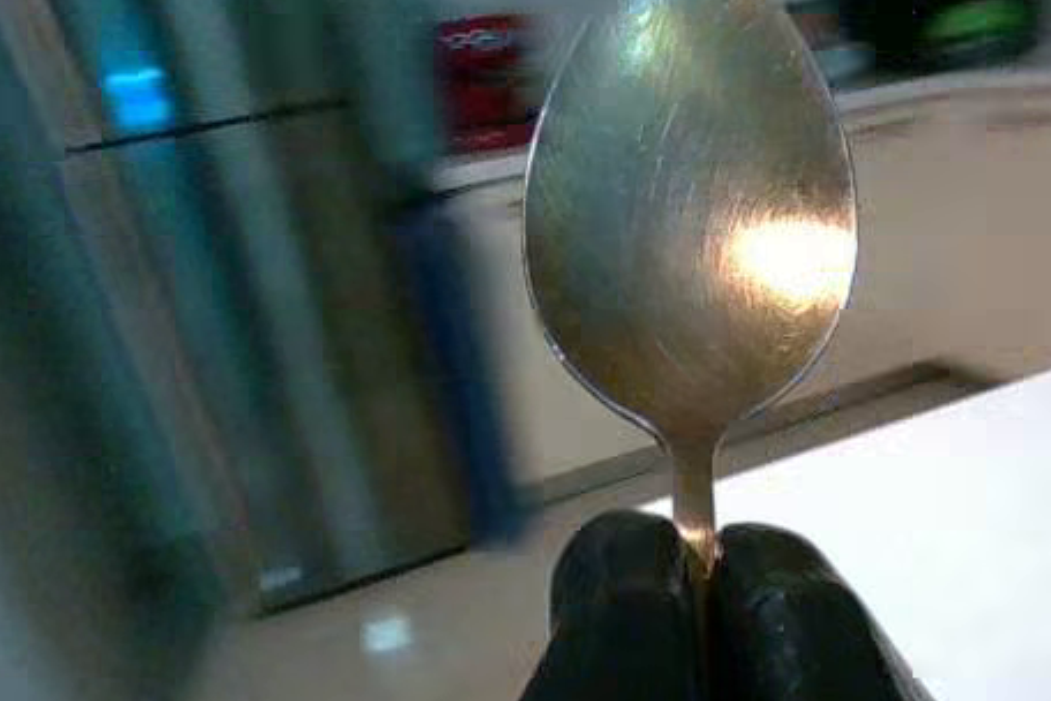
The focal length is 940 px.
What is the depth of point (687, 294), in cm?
11.1
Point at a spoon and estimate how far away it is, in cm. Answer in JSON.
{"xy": [692, 227], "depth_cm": 11.2}
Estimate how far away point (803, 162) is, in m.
0.114
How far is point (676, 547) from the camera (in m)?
0.095
